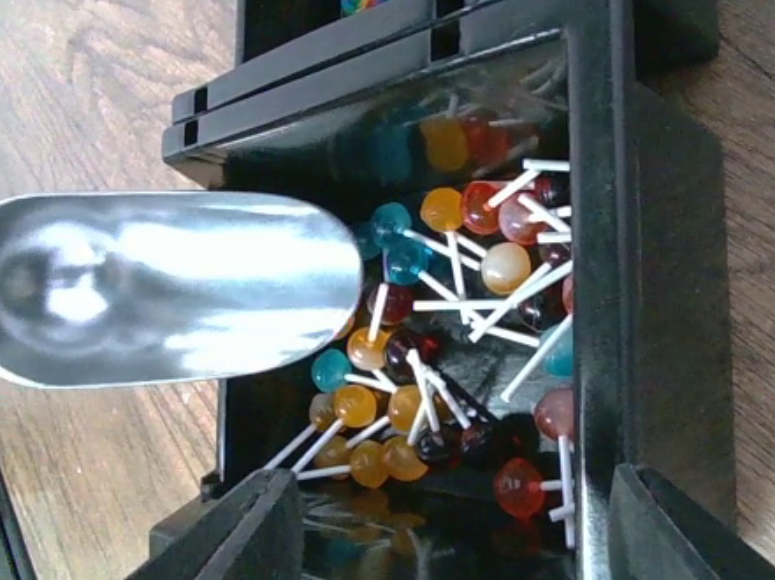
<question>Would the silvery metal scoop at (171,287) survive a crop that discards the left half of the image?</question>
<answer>No</answer>
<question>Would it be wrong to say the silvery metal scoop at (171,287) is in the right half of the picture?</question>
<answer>Yes</answer>
